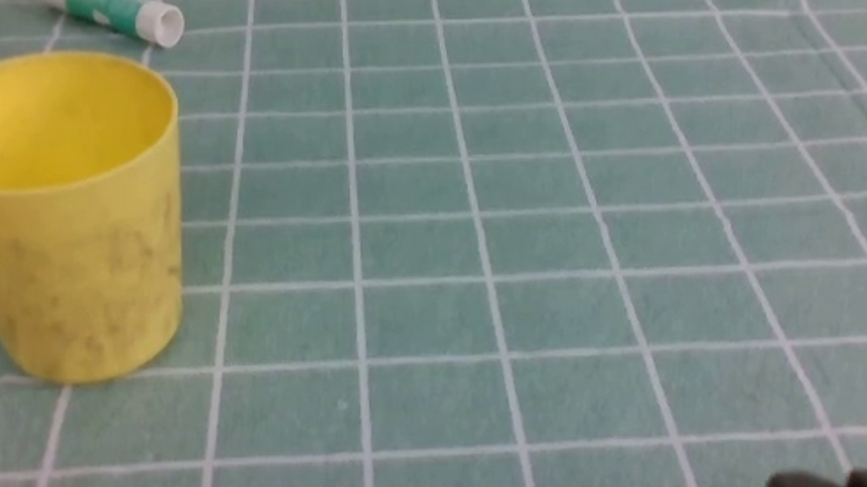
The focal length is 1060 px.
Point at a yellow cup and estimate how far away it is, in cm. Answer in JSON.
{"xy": [53, 222], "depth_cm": 29.9}
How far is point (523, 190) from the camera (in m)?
0.453
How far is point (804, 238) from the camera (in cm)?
43.2
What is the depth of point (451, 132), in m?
0.487
